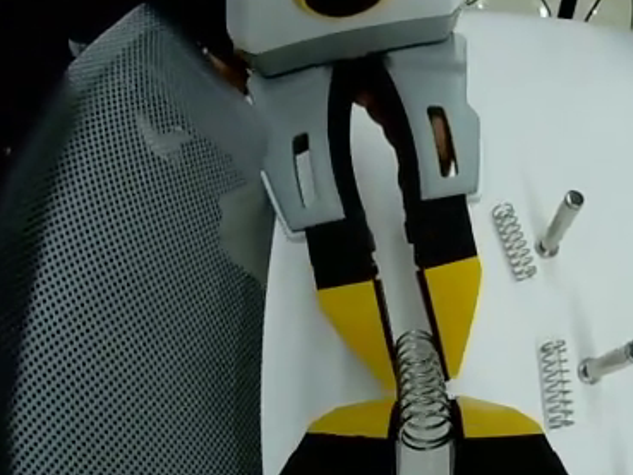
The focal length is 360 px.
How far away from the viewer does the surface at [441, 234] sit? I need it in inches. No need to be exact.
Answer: about 5 in
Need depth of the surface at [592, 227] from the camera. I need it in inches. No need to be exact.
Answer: about 8 in
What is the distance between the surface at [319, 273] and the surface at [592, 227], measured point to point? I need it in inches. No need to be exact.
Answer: about 8 in
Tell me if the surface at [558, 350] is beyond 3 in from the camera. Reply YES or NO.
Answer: YES
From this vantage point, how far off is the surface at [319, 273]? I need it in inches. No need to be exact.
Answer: about 5 in
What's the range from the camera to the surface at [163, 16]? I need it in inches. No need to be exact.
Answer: about 8 in
